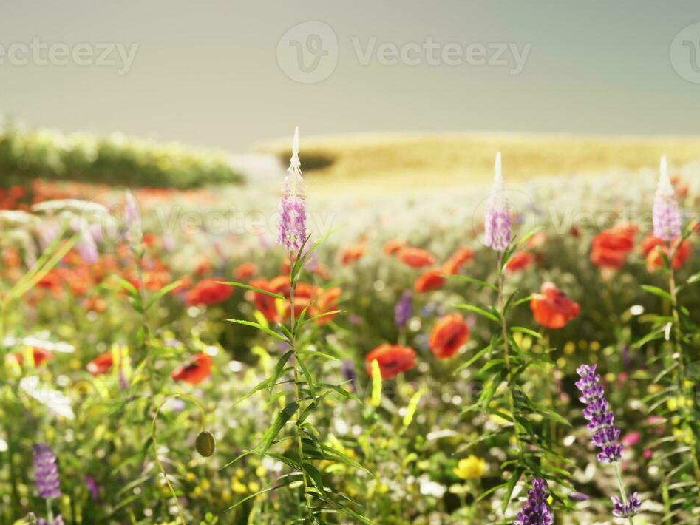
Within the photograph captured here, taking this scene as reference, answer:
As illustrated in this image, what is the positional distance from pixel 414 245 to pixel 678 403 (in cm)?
509

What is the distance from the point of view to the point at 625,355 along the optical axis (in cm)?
459

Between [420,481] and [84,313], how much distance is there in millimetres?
4768

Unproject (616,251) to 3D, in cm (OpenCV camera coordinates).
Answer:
(141, -6, 410)

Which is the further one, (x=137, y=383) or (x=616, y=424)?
(x=616, y=424)

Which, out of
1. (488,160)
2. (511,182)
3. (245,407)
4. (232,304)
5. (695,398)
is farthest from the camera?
(488,160)

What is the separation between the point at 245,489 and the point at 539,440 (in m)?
1.68

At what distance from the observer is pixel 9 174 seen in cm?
2232

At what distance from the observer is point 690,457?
3072 mm

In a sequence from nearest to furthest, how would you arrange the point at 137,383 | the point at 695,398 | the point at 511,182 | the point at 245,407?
the point at 695,398 → the point at 137,383 → the point at 245,407 → the point at 511,182

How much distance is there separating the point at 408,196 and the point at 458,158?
13.4m

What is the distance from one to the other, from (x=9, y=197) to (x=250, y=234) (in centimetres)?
640

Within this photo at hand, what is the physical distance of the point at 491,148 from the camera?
85.2ft

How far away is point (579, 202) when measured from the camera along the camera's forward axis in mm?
7956

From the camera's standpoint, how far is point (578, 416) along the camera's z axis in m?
4.84

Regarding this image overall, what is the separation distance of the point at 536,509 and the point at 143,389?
2598 millimetres

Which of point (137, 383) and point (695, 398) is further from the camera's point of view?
point (137, 383)

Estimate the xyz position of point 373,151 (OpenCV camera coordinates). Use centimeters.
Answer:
(87, -394, 2857)

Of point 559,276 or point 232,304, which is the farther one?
point 232,304

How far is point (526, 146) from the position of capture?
2571cm

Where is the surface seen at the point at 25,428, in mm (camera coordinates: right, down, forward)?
(-1632, 843, 4387)

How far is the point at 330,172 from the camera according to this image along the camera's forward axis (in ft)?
87.1

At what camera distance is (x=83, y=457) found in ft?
13.8
